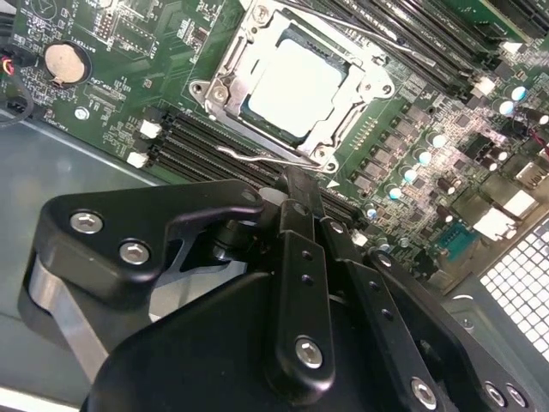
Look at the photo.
[request] Which sits further from the lens, the surface at (479, 392) or the motherboard at (112, 86)?
[reply] the motherboard at (112, 86)
[request] Distance of the retention lever at (258, 158) from the lens? Measure in meters. Roughly is fine.
[reply] ~0.21 m
[request] What's the depth of the surface at (371, 335) in this frame? Measure in meters. Roughly is fine.
[reply] ~0.08 m
[request] Distance between the motherboard at (112, 86) and the retention lever at (258, 158) please
Measure in meters. Roughly is fine.
[reply] ~0.09 m
[request] depth from camera for the cpu at (296, 86)
Measure in meters. Roughly is fine.
[reply] ~0.19 m
